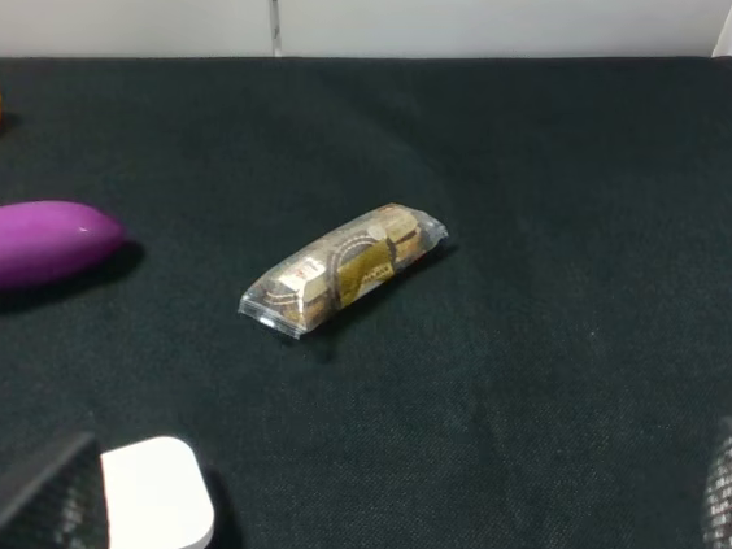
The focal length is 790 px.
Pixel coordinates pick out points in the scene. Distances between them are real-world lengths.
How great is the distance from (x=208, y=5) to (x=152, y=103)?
0.351 ft

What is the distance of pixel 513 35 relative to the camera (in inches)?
28.10

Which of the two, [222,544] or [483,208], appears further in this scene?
[483,208]

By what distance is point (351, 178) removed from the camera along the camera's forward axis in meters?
0.568

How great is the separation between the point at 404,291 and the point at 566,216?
13.9 centimetres

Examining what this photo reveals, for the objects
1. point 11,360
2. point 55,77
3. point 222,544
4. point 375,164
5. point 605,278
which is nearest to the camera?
point 222,544

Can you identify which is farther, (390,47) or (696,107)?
(390,47)

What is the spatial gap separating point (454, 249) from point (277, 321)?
13.7 centimetres

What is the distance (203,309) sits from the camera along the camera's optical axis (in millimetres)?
480

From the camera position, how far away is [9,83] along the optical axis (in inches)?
24.90

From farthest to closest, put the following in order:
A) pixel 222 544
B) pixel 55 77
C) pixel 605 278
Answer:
pixel 55 77
pixel 605 278
pixel 222 544

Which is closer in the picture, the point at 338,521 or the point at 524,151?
the point at 338,521

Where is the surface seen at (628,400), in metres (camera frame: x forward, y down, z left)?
(0.447, 0.072, -0.149)

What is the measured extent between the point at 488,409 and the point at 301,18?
401 mm

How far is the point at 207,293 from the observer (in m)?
0.489

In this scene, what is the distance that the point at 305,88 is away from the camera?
0.644 meters

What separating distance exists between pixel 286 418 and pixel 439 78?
0.351 meters

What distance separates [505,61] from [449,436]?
382 mm

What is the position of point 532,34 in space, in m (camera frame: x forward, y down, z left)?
(0.715, -0.217, -0.150)

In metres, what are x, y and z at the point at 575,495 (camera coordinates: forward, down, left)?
(0.406, 0.114, -0.108)

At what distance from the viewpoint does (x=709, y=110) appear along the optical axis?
646 mm

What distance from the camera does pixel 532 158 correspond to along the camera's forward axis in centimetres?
59.2

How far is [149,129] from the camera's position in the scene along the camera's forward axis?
1.966 ft
